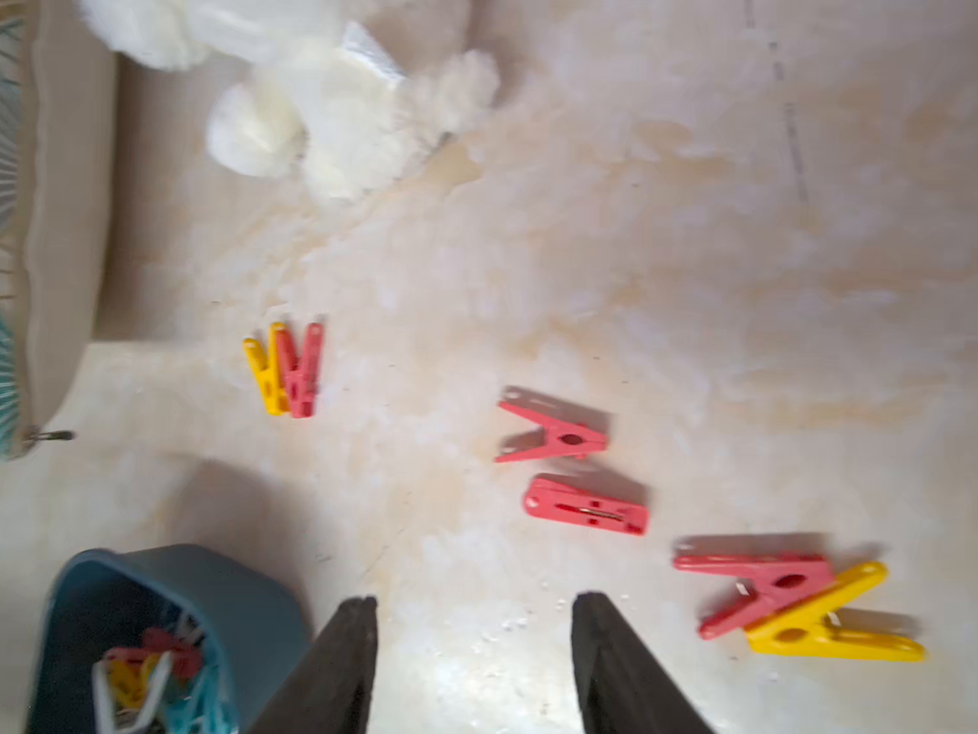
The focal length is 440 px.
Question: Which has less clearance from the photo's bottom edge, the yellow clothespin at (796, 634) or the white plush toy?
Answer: The yellow clothespin.

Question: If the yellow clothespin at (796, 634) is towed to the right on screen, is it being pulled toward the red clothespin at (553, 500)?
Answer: No.

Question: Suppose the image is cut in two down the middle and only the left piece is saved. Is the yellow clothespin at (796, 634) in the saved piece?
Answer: No.

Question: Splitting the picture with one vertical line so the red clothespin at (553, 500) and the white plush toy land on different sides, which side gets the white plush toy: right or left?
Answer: Left.

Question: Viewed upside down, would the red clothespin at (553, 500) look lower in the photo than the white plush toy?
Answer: No.

